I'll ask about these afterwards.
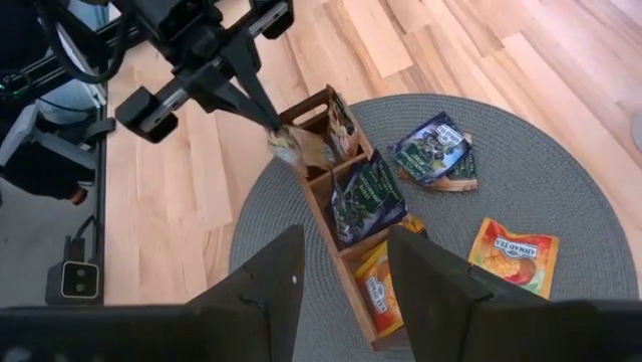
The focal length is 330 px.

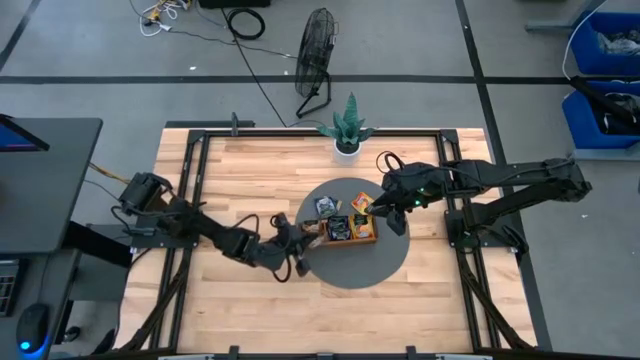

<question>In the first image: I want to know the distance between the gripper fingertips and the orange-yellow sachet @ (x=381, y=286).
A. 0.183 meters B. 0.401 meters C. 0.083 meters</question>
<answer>A</answer>
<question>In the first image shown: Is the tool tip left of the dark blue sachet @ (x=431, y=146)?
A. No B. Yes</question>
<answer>B</answer>
